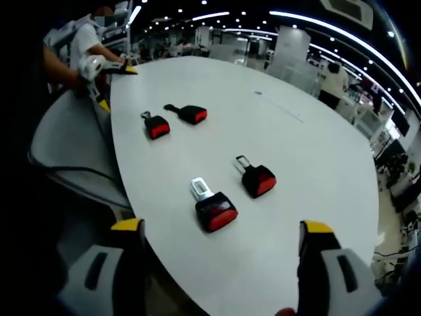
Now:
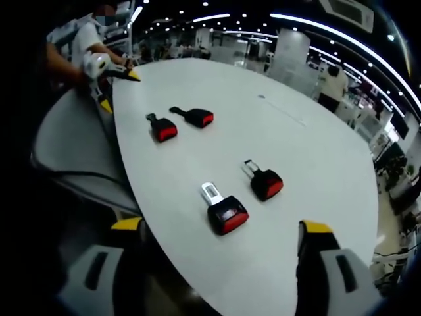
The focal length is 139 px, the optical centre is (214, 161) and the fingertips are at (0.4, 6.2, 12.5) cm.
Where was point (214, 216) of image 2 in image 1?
[202, 212]
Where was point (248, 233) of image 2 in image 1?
[239, 231]
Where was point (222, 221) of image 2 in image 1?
[210, 218]
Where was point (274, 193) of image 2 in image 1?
[266, 189]
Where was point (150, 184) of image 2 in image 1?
[141, 180]
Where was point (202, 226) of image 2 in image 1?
[190, 222]
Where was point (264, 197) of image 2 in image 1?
[256, 194]
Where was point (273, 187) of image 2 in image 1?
[265, 183]
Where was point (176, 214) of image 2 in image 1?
[165, 210]
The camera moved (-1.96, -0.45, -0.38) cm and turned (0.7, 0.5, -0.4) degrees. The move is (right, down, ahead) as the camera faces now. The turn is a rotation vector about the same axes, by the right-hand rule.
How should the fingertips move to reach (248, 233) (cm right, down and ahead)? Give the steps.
In image 1: (239, 231)
Lens distortion: too large to triangulate
Depth ~ 19.1 cm
Right of the camera ~ 5.3 cm
Down from the camera ~ 11.2 cm
Offset = (right, down, depth) - fingertips = (5.3, 11.2, 19.1) - (0.4, 6.2, 12.5) = (4.9, 5.0, 6.6) cm
Between the fingers? no
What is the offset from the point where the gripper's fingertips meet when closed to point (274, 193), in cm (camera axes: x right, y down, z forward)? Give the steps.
In image 1: (266, 189)
Lens distortion: small
Without the rotation = (266, 189) rotated by (-0.7, -0.5, 0.4) degrees = (265, 191)
Shift in x = 265 - 274 = -9 px, too small to triangulate
Depth ~ 23.0 cm
Right of the camera ~ 10.8 cm
Down from the camera ~ 5.8 cm
Offset = (right, down, depth) - fingertips = (10.8, 5.8, 23.0) - (0.4, 6.2, 12.5) = (10.4, -0.4, 10.5) cm
Between the fingers? no
